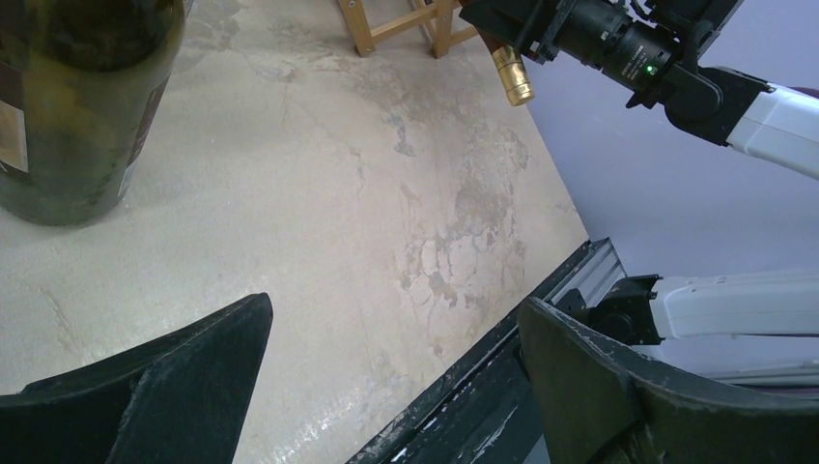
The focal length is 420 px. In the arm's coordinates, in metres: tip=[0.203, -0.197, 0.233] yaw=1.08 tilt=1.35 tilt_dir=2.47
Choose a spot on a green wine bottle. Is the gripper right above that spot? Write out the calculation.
Green wine bottle: at (89, 50)
Spot straight below the gripper: (214, 370)
Error right in the picture ≈ -0.110 m
Error up in the picture ≈ 0.079 m
Picture right, in the arm's axes = (cos(yaw), sin(yaw)) = (cos(1.08), sin(1.08)) = (0.471, 0.882)
Picture up, in the arm's axes = (-sin(yaw), cos(yaw)) = (-0.882, 0.471)
Move = error right × picture right + error up × picture up = -0.110 × (0.471, 0.882) + 0.079 × (-0.882, 0.471) = (-0.121, -0.060) m
Target = tip + move = (0.203, -0.197) + (-0.121, -0.060) = (0.082, -0.257) m
Distance to move = √((-0.121)² + (-0.060)²) = 0.135 m
Lined up (within 0.02 m)? 0.135 ≥ 0.02, so no
